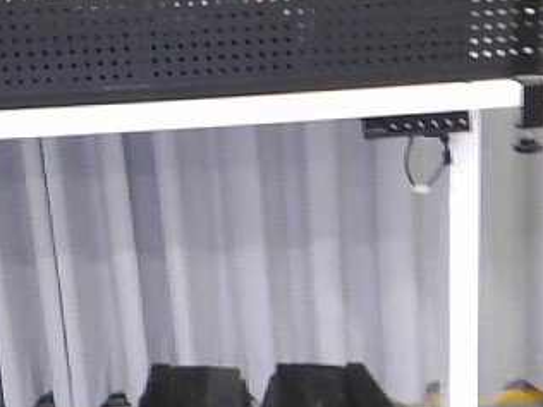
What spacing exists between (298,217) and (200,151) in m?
0.250

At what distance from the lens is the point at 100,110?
3.284 feet

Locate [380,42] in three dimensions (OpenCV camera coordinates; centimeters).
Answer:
(12.9, -19.1, 101.0)

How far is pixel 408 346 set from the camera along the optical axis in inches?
73.25

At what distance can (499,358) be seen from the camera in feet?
6.278

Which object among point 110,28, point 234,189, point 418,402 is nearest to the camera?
point 110,28

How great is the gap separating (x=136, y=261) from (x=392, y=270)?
54.4 centimetres

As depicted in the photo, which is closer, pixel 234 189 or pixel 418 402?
pixel 234 189

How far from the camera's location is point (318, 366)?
0.116 meters

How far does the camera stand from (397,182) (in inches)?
68.69

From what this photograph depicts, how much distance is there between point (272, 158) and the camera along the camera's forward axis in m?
1.749

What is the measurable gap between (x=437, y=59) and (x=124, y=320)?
1.043m

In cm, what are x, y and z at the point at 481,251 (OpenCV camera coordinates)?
(44.8, 10.3, 182.7)

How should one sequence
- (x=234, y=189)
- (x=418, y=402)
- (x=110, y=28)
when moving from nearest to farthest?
(x=110, y=28) → (x=234, y=189) → (x=418, y=402)

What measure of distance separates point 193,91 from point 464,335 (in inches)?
25.82

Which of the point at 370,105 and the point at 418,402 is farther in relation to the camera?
the point at 418,402

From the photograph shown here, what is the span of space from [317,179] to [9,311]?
2.346 feet

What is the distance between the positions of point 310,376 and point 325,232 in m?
1.679

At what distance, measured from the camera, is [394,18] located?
3.290 feet

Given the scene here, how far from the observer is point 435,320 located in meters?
1.890

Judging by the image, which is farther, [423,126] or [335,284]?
[335,284]

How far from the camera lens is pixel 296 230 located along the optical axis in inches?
71.29

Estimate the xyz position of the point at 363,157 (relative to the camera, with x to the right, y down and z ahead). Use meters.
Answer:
(0.189, -0.095, 1.752)
